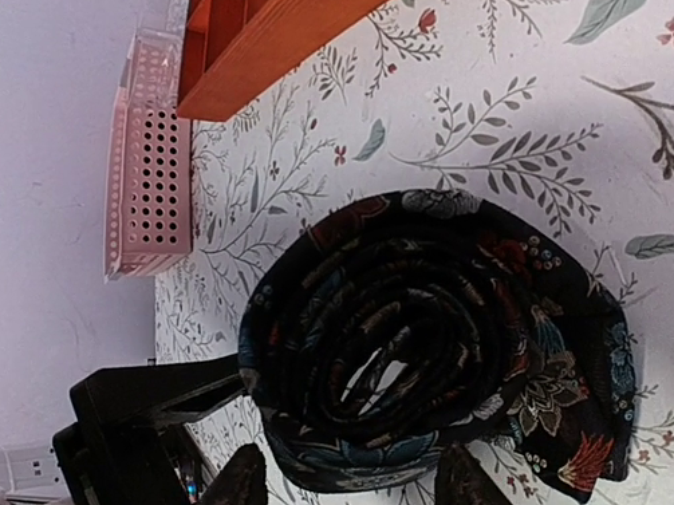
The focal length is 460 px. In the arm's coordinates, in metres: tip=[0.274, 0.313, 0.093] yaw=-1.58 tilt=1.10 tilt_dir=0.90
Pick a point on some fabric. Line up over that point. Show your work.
Fabric: at (436, 285)
Going straight down, the gripper lands at: (485, 419)
Gap right in the picture: about -0.017 m
Gap up in the picture: about 0.039 m
Picture right, in the arm's axes = (cos(yaw), sin(yaw)) = (cos(-1.58), sin(-1.58)) = (-0.009, -1.000)
Picture up, in the arm's axes = (-sin(yaw), cos(yaw)) = (1.000, -0.009)
Move = gap right * picture right + gap up * picture up = -0.017 * (-0.009, -1.000) + 0.039 * (1.000, -0.009) = (0.039, 0.017) m
Goal = tip + move = (0.274, 0.313) + (0.039, 0.017) = (0.313, 0.330) m
Distance to move = sqrt(0.039^2 + 0.017^2) = 0.043 m
Already lined up (within 0.02 m)? 0.043 >= 0.02, so no
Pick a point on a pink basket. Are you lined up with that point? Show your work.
Pink basket: at (149, 236)
Going straight down, the gripper lands at: (485, 419)
Gap right in the picture: about -0.414 m
Gap up in the picture: about 0.098 m
Picture right, in the arm's axes = (cos(yaw), sin(yaw)) = (cos(-1.58), sin(-1.58)) = (-0.009, -1.000)
Picture up, in the arm's axes = (-sin(yaw), cos(yaw)) = (1.000, -0.009)
Move = gap right * picture right + gap up * picture up = -0.414 * (-0.009, -1.000) + 0.098 * (1.000, -0.009) = (0.102, 0.413) m
Goal = tip + move = (0.274, 0.313) + (0.102, 0.413) = (0.376, 0.726) m
Distance to move = sqrt(0.102^2 + 0.413^2) = 0.425 m
Lined up (within 0.02 m)? 0.425 >= 0.02, so no
